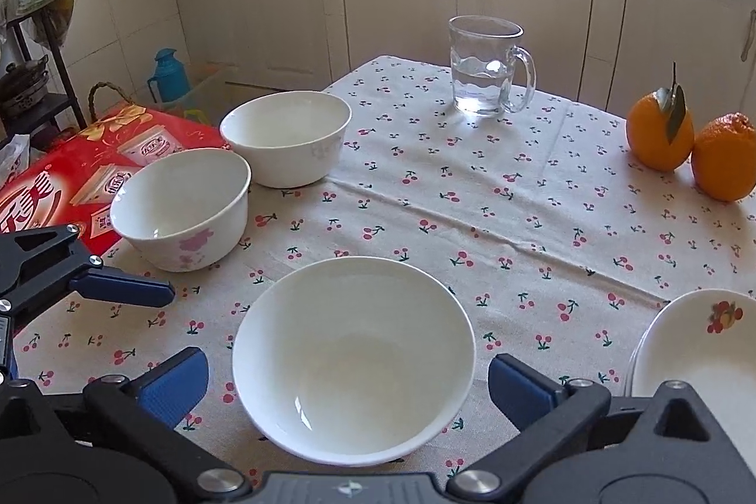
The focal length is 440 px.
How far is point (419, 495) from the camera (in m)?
0.052
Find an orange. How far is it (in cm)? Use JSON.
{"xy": [645, 122], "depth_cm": 34.0}
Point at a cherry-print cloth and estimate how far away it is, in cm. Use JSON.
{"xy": [561, 244], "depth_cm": 30.0}
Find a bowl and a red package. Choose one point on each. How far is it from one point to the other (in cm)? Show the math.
Bowl: pixel (353, 360), depth ≈ 21.7 cm
Red package: pixel (73, 186), depth ≈ 46.6 cm
Offset in the image plane ≈ 37.6 cm
Depth offset = 46.6 − 21.7 = 24.9 cm
Straight-line distance = √(offset in the image plane² + depth offset²) = √(37.6² + 24.9²) = 45.1 cm
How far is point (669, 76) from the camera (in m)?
0.816
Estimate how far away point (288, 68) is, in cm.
151.9
